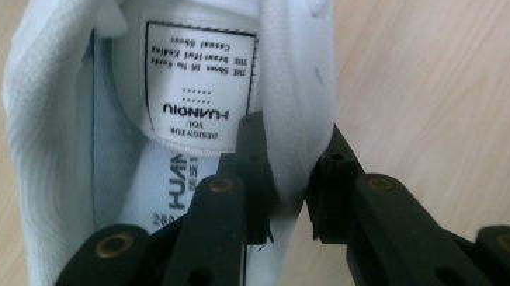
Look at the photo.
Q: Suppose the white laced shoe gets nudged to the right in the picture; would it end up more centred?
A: yes
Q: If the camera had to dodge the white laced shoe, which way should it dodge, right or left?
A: right
